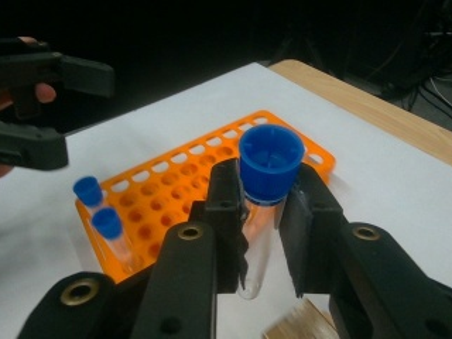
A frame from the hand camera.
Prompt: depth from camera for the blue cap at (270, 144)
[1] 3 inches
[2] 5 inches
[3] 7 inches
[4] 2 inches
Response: [1]

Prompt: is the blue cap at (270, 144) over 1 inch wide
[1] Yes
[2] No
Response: [2]

